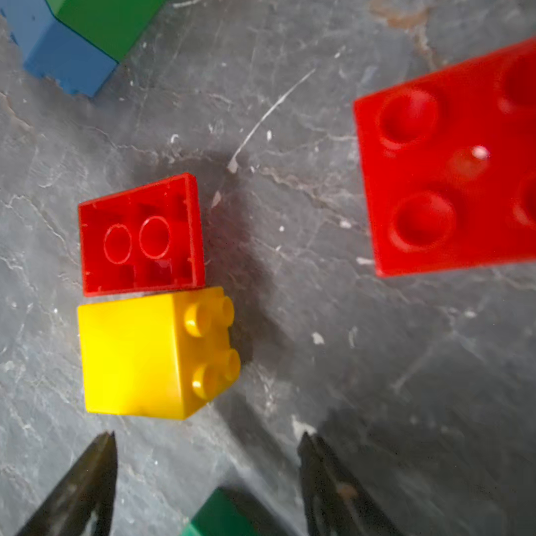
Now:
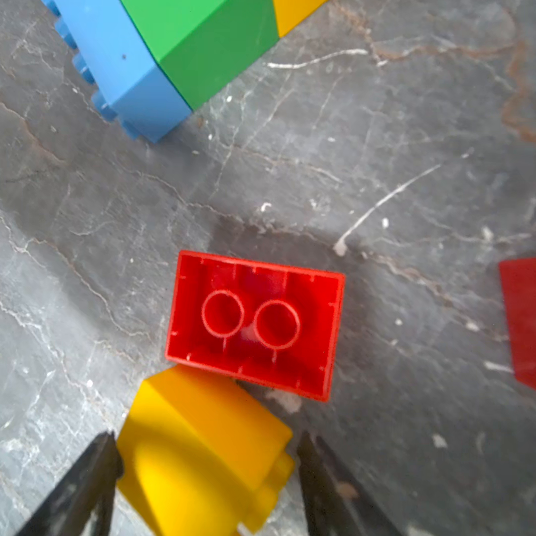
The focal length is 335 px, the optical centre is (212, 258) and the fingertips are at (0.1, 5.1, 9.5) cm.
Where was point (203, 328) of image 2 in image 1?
[107, 261]
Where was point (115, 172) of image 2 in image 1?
[66, 128]
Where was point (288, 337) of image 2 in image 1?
[165, 245]
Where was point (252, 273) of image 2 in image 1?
[133, 200]
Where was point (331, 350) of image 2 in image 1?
[192, 241]
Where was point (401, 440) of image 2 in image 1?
[285, 340]
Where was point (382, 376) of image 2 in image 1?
[269, 281]
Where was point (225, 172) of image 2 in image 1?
[143, 112]
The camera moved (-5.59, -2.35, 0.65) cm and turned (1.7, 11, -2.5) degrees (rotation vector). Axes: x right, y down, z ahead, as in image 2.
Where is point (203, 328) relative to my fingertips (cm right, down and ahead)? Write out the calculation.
Match in image 1: (107, 261)
Lens distortion: small
Without the rotation = (107, 261) rotated by (-1.7, -11, 2.5) degrees = (31, 265)
Parallax in x = 31 - 203 = -172 px
Pixels from centre = 31 - 212 = -181 px
Depth = (focal length * move right - pixels from centre * move ahead) / parallax = (335 * (-5.59) - (-181) * 0.65) / (-172) = (-1872.65 - (-117.65)) / (-172) = -1755 / (-172) = 10.2 cm
Right of the camera = (x - centre x) * depth / focal length = (203 - 212) * 10.2 / 335 = -0.3 cm
Down from the camera = (y - centre y) * depth / focal length = (328 - 258) * 10.2 / 335 = 2.1 cm
Offset = (right, down, depth) - fingertips = (-0.3, 2.1, 10.2) - (0.1, 5.1, 9.5) = (-0.4, -3.0, 0.7) cm
If I closed now, would that point be between the fingertips? no
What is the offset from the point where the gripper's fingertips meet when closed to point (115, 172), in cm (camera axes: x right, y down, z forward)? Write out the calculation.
Match in image 1: (66, 128)
Lens distortion: small
Without the rotation = (66, 128) rotated by (-1.7, -11, 2.5) degrees = (-10, 117)
Parallax in x = -10 - 115 = -125 px
Pixels from centre = -10 - 212 = -222 px
Depth = (focal length * move right - pixels from centre * move ahead) / parallax = (335 * (-5.59) - (-222) * 0.65) / (-125) = (-1872.65 - (-144.3)) / (-125) = -1728.35 / (-125) = 13.8 cm
Right of the camera ≈ -4.0 cm
Down from the camera ≈ -3.3 cm
Offset = (right, down, depth) - fingertips = (-4.0, -3.3, 13.8) - (0.1, 5.1, 9.5) = (-4.1, -8.4, 4.3) cm
If I closed now, would that point be between the fingertips? no
